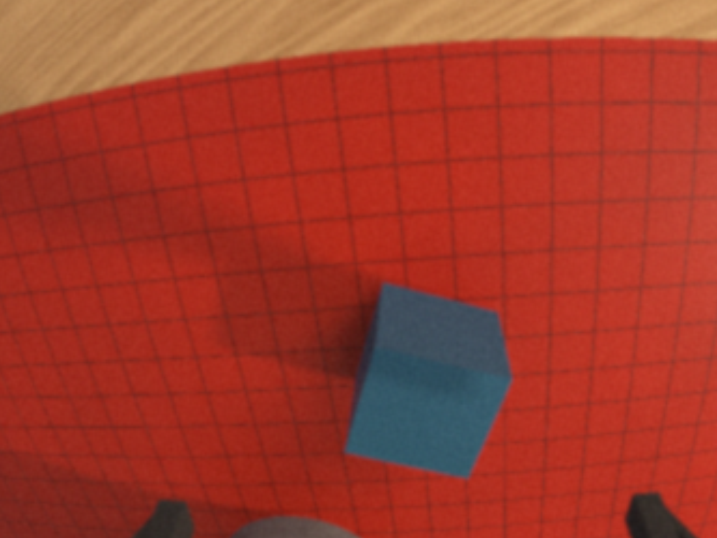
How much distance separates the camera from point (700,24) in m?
0.142 m.

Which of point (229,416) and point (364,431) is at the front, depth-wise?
Point (364,431).

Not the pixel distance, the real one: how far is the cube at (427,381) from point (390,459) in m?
0.027 m.

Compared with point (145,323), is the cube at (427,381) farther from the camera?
No.

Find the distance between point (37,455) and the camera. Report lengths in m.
0.226 m.

